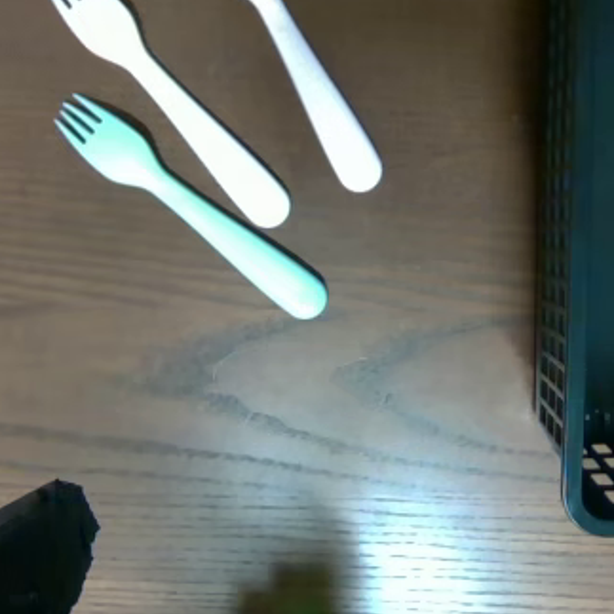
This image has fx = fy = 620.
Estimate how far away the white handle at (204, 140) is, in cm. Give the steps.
Actual size ≈ 10.5 cm
Edge pixels: (128, 65), (283, 219)
Size in the image = √((283 − 128)² + (219 − 65)²) = 218 px
Depth = focal length × actual size ÷ size in the image = 620 × 10.5 ÷ 218 = 29.9 cm
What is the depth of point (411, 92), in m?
0.303
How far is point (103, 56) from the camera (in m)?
0.295
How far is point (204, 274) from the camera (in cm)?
30.9
